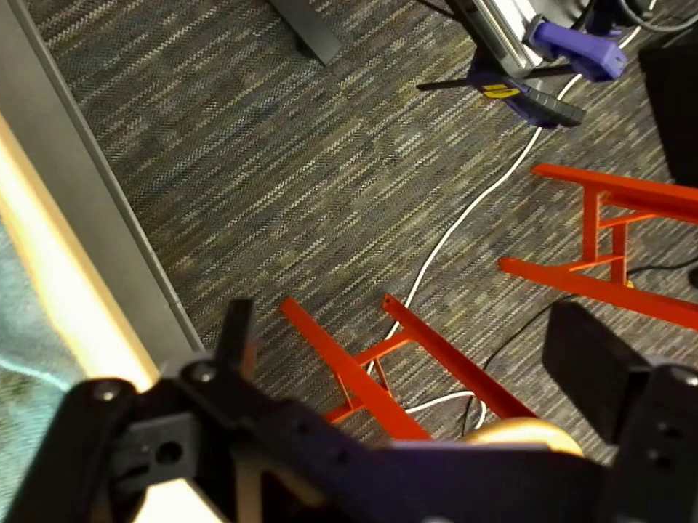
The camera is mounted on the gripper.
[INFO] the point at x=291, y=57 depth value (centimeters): 122.2
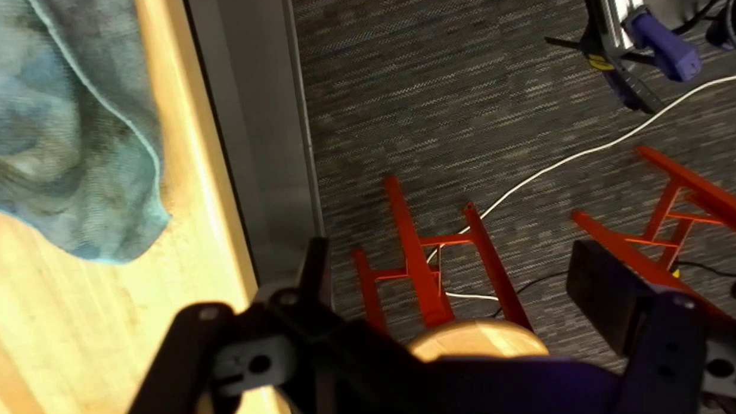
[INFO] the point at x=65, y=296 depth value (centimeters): 31.6
